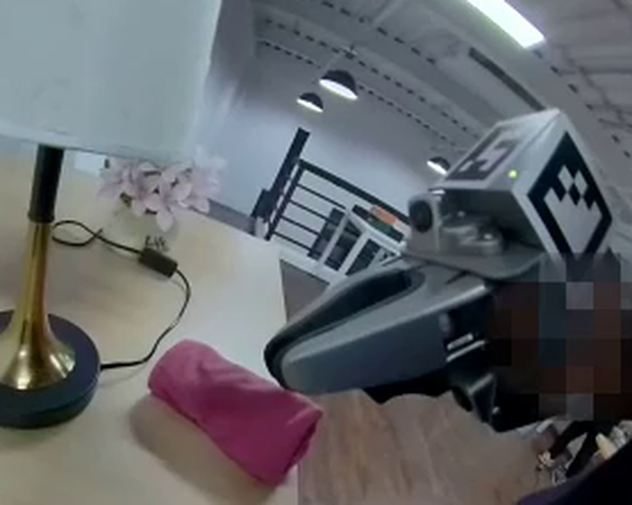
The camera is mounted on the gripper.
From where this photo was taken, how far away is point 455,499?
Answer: Approx. 1.83 m
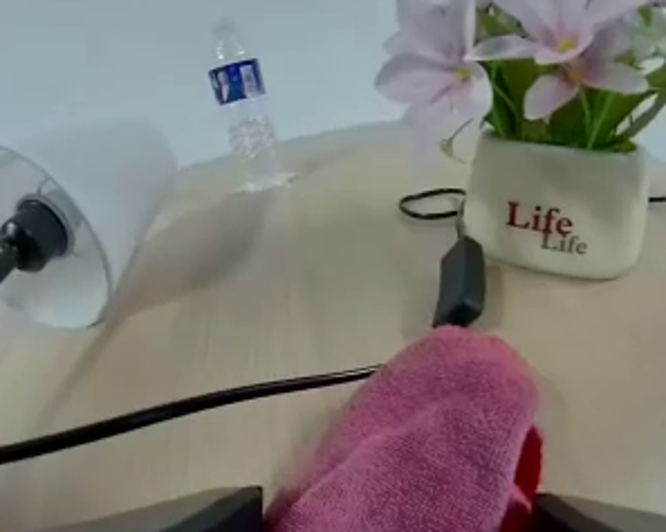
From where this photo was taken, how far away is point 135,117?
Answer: Approx. 0.78 m
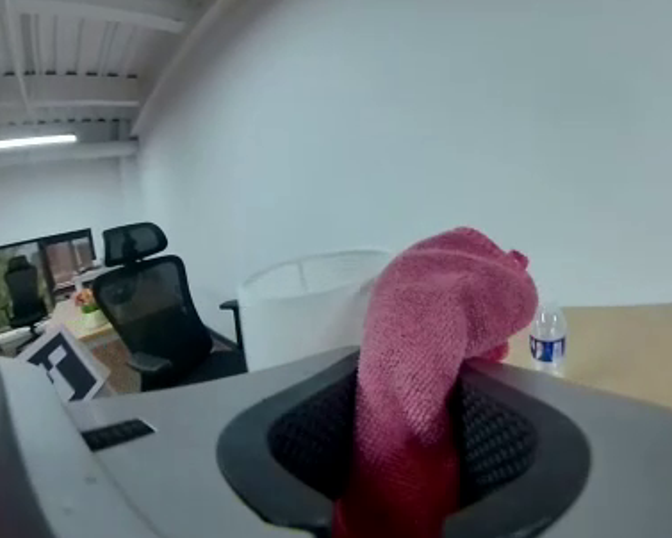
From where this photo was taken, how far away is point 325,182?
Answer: Approx. 1.17 m
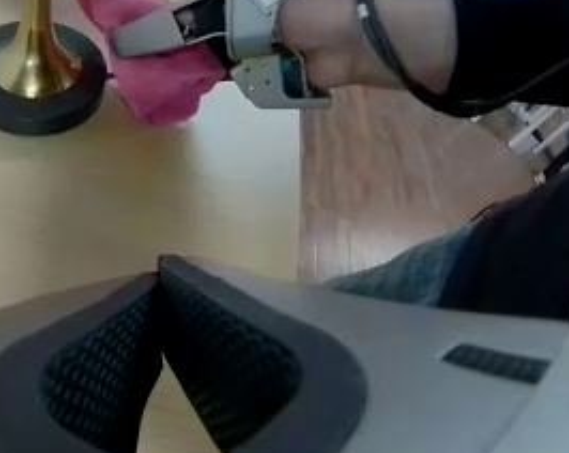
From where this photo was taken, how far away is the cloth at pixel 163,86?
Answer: Approx. 0.23 m
